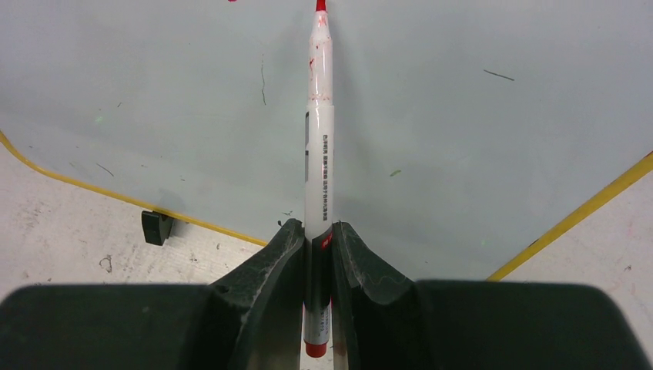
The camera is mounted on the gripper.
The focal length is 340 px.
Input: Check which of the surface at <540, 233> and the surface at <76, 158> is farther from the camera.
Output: The surface at <76, 158>, I'd say.
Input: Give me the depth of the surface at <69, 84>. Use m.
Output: It's 0.176 m away.
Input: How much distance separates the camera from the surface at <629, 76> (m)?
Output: The camera is 0.110 m from the surface at <629, 76>.
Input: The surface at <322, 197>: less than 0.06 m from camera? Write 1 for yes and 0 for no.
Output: 0
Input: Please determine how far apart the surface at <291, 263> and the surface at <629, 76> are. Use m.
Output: Looks like 0.126 m.
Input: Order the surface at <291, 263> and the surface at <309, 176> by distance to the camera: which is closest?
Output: I'd say the surface at <291, 263>.
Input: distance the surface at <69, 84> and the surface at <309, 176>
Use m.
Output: Just about 0.153 m.
